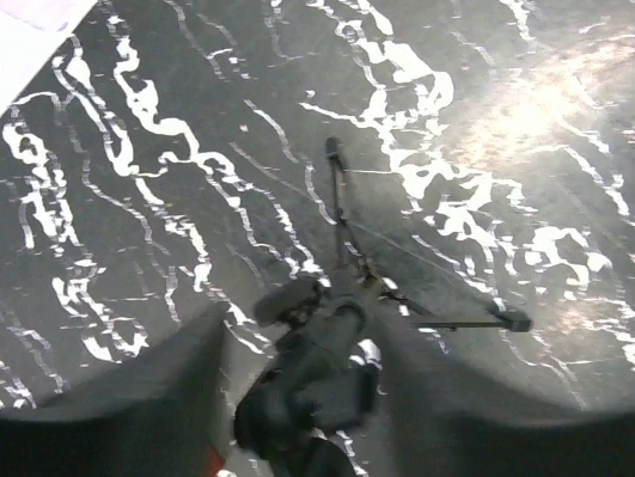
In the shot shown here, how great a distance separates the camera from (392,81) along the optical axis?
290 millimetres

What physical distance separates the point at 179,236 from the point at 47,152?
13.0cm

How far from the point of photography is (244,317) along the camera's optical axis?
331 millimetres

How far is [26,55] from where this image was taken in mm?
339

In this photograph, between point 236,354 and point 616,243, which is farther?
point 236,354

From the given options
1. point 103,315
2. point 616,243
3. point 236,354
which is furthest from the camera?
point 103,315

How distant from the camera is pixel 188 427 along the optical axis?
0.090 metres

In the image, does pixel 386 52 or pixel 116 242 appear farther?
pixel 116 242

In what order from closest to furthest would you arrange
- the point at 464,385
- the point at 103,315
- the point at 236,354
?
1. the point at 464,385
2. the point at 236,354
3. the point at 103,315

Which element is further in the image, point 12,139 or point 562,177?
point 12,139

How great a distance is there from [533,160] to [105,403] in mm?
269

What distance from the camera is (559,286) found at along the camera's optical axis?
0.278m

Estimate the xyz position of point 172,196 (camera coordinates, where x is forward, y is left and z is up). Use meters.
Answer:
(0.335, 0.104, 0.030)

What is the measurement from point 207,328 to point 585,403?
263 millimetres

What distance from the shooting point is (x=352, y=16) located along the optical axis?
29.2 centimetres

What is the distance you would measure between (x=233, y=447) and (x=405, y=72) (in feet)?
0.948

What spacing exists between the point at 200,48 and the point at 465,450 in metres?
0.317

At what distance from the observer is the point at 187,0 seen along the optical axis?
1.041ft

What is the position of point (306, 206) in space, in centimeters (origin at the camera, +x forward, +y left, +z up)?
(31.2, 0.7, 2.1)

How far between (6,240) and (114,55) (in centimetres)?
17.9

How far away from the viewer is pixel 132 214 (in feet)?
1.133

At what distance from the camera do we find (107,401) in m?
0.070

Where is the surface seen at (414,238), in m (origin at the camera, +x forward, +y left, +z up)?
(0.296, -0.061, 0.000)
